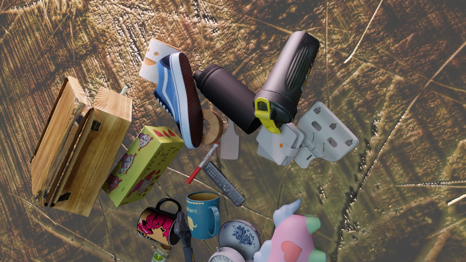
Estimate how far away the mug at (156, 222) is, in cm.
89.9
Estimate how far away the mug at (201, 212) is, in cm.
83.4
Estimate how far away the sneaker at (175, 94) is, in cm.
83.7
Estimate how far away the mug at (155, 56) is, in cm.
89.2
